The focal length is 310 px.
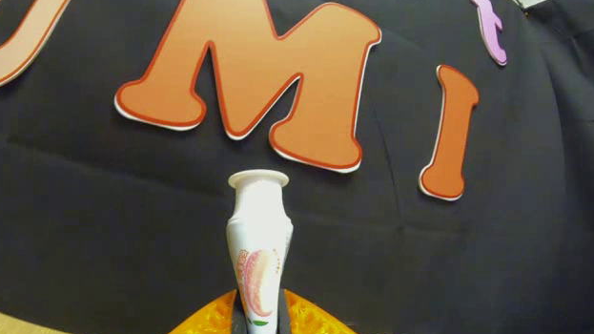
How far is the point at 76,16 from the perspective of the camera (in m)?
0.327

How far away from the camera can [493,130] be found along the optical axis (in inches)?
31.50

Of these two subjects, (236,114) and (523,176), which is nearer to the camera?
(236,114)

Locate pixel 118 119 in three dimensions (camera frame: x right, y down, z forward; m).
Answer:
(-0.244, -0.074, 0.363)

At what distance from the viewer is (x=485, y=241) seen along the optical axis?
0.812 m

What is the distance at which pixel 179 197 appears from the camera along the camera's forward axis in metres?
0.405

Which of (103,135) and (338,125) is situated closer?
(103,135)

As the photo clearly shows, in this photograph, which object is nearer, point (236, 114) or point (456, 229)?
point (236, 114)

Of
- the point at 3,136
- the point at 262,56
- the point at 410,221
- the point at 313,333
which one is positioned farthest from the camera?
the point at 410,221

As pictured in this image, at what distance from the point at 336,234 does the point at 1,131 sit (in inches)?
23.00

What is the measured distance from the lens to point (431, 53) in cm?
65.5

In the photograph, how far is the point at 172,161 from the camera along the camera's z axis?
1.309 feet

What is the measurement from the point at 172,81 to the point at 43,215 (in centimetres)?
29.0

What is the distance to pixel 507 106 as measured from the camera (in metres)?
0.851

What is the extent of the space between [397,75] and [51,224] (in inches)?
27.17

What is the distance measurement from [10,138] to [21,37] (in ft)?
0.626

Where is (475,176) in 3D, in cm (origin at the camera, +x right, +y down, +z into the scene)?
(50.2, 3.0, 75.0)

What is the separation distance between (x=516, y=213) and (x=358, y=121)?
2.638ft

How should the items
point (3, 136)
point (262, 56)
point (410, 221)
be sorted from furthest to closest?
point (410, 221) > point (262, 56) > point (3, 136)

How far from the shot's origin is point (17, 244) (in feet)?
0.923

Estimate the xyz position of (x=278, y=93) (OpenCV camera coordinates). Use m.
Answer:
(-0.027, -0.134, 0.472)

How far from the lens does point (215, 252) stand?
16.95 inches

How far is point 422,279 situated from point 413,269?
6.7cm
